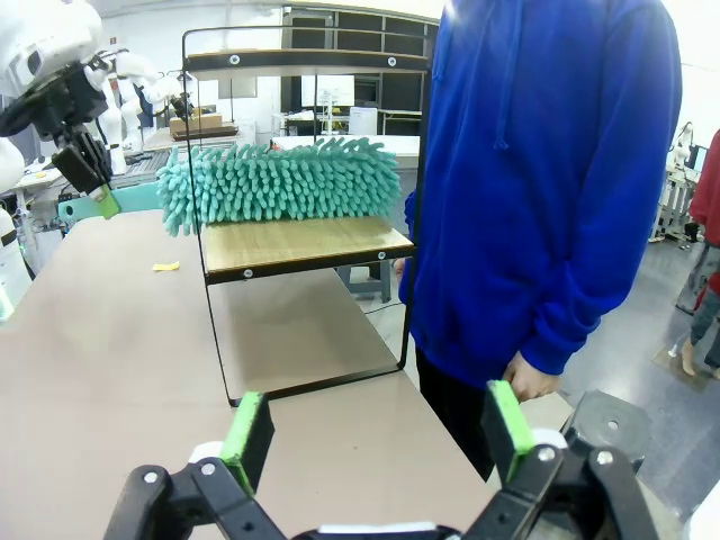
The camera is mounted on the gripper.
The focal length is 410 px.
* **the spot at pixel (306, 429) z-depth:** 39.2 cm
* **the spot at pixel (577, 362) camera distance:** 182.7 cm
* **the spot at pixel (339, 363) depth from viewpoint:** 48.7 cm
* **farther one between the spot at pixel (318, 495) and the spot at pixel (403, 255):** the spot at pixel (403, 255)
* **Euclidean the spot at pixel (339, 363)–the spot at pixel (318, 495):** 18.8 cm
* **camera-to-spot at pixel (327, 204) distance:** 47.2 cm
* **camera depth of the spot at pixel (34, 404):** 36.3 cm
